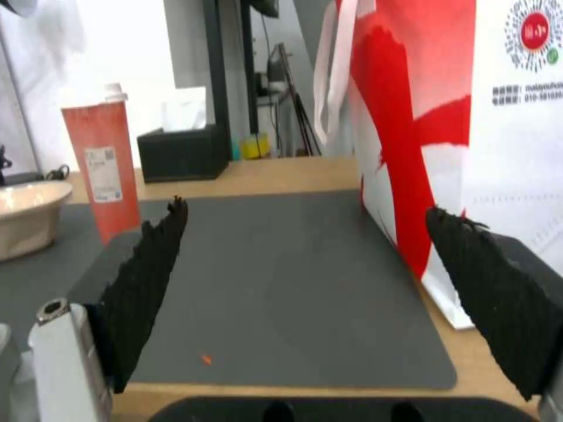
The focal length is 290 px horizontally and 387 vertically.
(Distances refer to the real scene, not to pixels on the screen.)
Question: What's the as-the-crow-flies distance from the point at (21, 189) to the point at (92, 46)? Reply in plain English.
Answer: The vector from the point at (21, 189) to the point at (92, 46) has a length of 498 millimetres.

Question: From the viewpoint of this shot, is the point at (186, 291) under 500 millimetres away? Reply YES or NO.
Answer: YES

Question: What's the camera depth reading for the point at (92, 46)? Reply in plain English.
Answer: Measured from the camera, the point at (92, 46) is 858 millimetres away.

